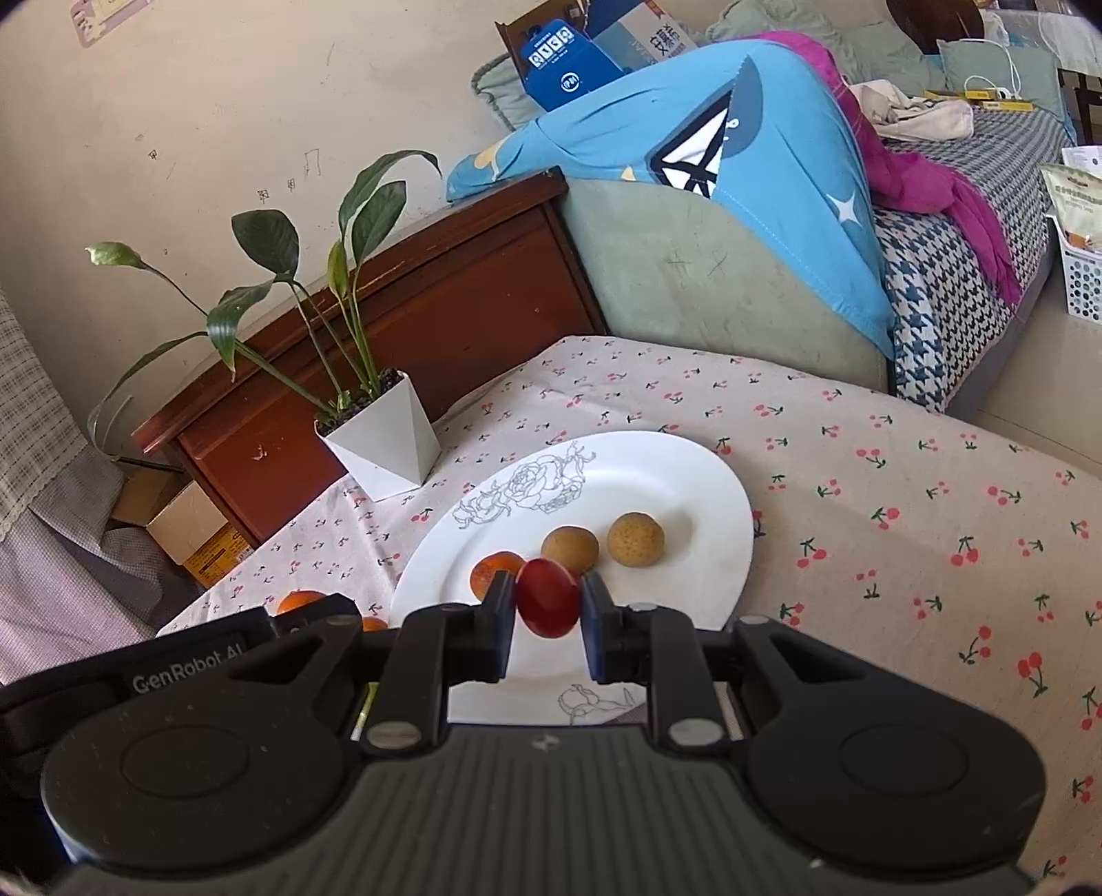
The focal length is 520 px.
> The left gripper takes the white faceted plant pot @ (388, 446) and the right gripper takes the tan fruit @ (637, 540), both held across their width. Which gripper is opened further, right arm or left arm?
left arm
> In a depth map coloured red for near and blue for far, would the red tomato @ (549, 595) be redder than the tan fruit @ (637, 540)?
yes
